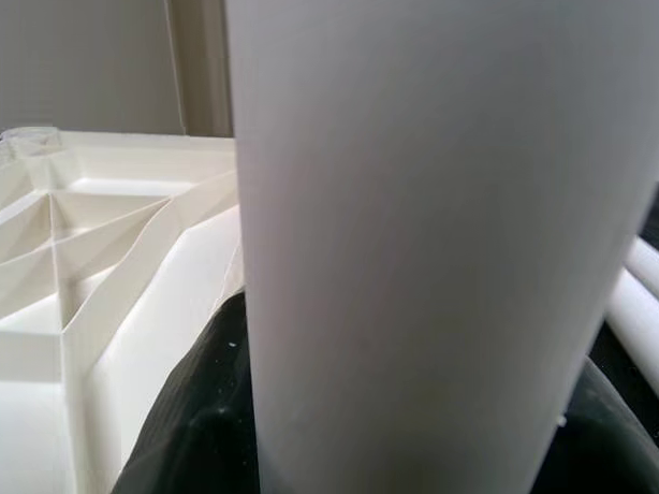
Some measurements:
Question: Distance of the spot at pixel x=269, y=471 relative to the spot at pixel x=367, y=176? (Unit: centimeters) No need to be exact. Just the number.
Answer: 4

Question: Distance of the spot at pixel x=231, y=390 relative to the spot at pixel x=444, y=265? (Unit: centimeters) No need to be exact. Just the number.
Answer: 3

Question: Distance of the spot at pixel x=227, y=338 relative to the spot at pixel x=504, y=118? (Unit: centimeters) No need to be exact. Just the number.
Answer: 5

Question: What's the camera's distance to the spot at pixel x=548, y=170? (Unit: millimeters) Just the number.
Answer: 45

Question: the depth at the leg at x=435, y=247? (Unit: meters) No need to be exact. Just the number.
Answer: 0.05

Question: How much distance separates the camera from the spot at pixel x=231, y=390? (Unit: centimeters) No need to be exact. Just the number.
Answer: 6

